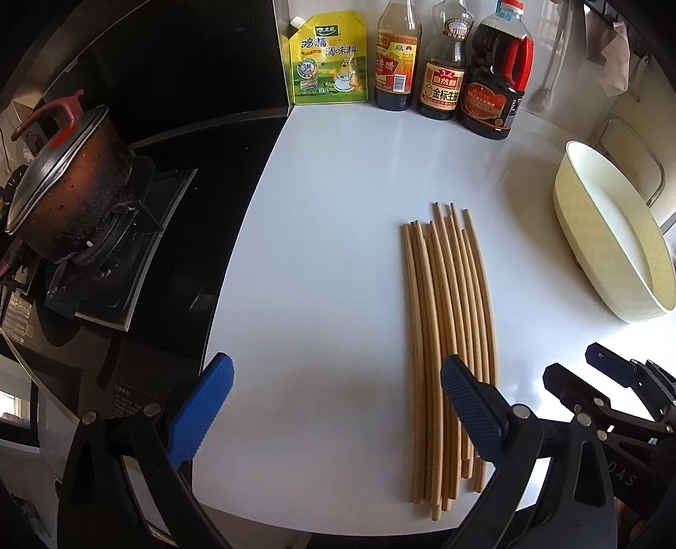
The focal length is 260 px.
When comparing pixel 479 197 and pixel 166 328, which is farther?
pixel 479 197

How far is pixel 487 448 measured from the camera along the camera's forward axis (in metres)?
0.062

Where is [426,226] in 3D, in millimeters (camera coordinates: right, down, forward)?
(87, -54, 238)

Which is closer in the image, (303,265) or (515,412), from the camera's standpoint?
(515,412)

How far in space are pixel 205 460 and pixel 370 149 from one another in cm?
37.4

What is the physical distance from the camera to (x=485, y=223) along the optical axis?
0.793ft

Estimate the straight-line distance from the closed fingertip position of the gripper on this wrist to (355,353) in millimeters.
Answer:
63

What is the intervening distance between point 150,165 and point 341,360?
32.5cm

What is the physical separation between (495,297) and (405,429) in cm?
13.9

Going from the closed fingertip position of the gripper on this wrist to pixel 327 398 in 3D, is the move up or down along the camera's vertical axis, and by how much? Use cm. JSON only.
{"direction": "down", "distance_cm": 4.9}

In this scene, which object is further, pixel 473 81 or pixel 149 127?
pixel 149 127

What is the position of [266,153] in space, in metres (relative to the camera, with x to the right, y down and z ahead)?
(-0.093, -0.171, 0.303)

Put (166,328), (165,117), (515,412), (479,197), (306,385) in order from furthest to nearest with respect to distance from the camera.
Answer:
(165,117) → (479,197) → (166,328) → (306,385) → (515,412)

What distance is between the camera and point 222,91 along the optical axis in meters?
0.308

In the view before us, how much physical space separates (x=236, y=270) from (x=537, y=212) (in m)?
0.362

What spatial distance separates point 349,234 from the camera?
237mm

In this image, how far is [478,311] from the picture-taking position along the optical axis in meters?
0.196

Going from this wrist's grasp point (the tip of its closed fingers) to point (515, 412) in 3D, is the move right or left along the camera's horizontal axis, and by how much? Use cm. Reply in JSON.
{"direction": "right", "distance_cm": 5.9}

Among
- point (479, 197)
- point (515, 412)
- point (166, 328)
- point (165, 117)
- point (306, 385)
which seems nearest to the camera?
point (515, 412)

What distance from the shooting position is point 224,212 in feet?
0.848

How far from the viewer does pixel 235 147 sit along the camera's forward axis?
31.8cm

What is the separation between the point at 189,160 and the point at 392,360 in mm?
385

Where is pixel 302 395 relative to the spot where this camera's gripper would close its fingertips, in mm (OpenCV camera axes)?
(-25, 48, 45)

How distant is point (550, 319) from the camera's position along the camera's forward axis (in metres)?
0.191

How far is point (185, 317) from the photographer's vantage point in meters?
0.205

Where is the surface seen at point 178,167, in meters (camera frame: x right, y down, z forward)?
(-0.241, -0.176, 0.311)

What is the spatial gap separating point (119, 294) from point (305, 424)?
0.241m
